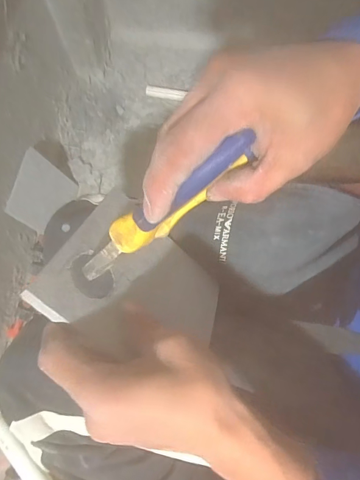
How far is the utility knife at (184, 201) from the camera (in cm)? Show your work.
Opposite edges: (82, 270), (255, 140)
Real size across the view ≈ 12.9 cm
Size in the image = √((255 - 82)² + (270 - 140)²) = 216 px
Focal length ≈ 370 px
Distance from the camera = focal length · real size / size in the image = 370 · 12.9 / 216 = 22.1 cm
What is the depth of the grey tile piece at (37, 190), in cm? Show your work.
Opposite edges: (24, 154), (76, 198)
Real size across the view ≈ 14.3 cm
Size in the image = √((76 - 24)² + (198 - 154)²) = 68 px
Distance from the camera = focal length · real size / size in the image = 370 · 14.3 / 68 = 77.8 cm
